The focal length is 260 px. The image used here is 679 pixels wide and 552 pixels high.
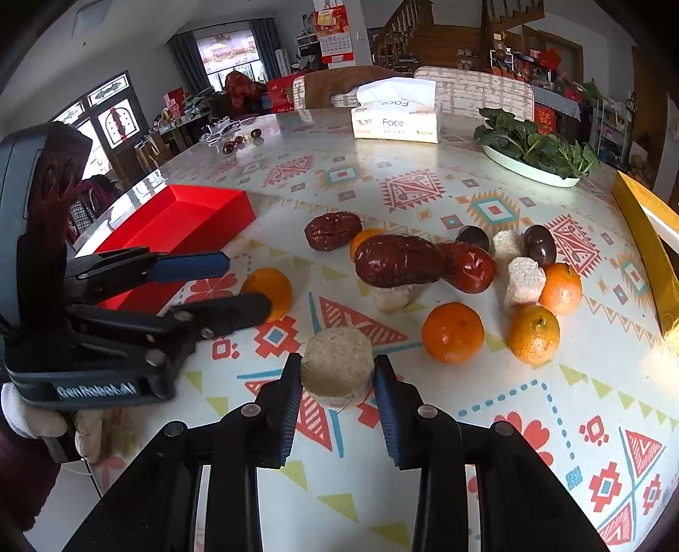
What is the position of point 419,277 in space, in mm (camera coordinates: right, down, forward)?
(45, -9, 134)

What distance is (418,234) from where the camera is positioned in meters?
0.206

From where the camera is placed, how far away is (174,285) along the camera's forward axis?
0.689 feet

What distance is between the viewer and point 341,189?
0.275 meters

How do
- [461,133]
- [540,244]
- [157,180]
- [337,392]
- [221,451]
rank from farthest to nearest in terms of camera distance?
[157,180] > [461,133] > [540,244] > [337,392] > [221,451]

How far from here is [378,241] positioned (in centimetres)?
13.7

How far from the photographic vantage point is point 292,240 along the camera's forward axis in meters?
0.228

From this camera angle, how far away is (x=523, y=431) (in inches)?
3.81

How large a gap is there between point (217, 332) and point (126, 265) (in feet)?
0.272

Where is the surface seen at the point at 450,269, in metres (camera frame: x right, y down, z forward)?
(0.071, -0.015, 0.150)

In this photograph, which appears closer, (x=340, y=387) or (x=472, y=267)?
(x=340, y=387)

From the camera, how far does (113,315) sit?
0.259 ft

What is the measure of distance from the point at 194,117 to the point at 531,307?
13.609 ft

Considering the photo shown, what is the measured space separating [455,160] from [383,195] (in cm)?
14.3

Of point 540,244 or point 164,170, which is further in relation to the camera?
point 164,170

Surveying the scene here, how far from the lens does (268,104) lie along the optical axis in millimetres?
2863

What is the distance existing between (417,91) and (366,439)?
44.6 centimetres

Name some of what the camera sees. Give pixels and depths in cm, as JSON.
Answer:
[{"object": "tissue box", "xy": [395, 123], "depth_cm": 33.2}, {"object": "patterned tabletop", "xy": [417, 164], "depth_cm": 29.2}, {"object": "large dried date", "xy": [397, 260], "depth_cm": 13.2}]
